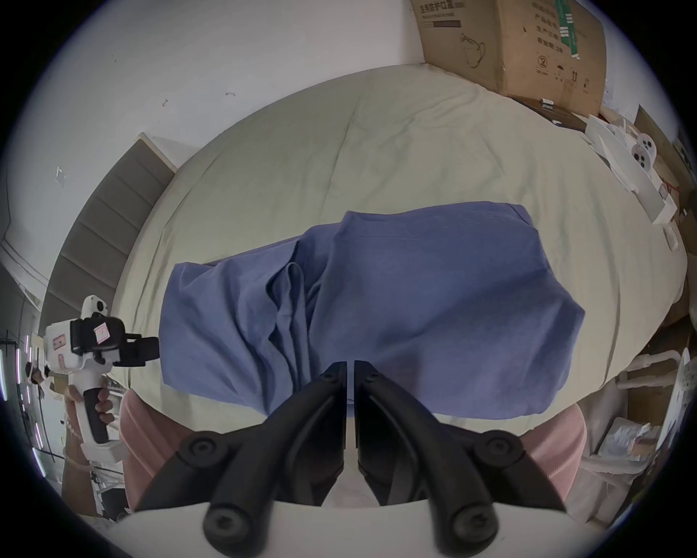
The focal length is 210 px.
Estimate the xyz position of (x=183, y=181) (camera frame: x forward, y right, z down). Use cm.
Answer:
(57.8, -64.5, -38.4)

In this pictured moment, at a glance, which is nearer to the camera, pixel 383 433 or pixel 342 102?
pixel 383 433

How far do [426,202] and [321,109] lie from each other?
446 mm

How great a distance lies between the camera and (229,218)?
296 mm

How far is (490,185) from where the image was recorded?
18.2 centimetres

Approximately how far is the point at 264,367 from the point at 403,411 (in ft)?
0.44

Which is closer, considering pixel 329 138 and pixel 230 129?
pixel 329 138

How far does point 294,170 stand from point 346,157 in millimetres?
87

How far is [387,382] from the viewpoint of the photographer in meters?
0.08

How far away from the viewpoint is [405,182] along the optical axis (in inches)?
8.50

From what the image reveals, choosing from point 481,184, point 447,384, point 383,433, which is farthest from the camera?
point 481,184

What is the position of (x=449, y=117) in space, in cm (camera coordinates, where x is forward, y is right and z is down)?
(25.8, 17.8, -28.4)

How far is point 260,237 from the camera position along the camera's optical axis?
0.813 ft

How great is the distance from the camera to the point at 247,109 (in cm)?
71.8

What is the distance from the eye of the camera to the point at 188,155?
83.7 centimetres

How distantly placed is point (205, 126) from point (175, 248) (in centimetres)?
93.6

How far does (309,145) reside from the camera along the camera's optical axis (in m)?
0.32

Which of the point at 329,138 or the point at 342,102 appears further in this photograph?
the point at 342,102

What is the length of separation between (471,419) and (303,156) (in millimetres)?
404

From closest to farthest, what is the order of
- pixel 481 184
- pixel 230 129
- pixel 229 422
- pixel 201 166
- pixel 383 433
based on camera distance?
pixel 383 433 → pixel 229 422 → pixel 481 184 → pixel 201 166 → pixel 230 129

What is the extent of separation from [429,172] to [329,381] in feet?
0.79

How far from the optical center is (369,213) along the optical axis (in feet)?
0.69

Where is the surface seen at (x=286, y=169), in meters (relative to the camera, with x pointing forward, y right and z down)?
(0.305, -0.103, -0.185)
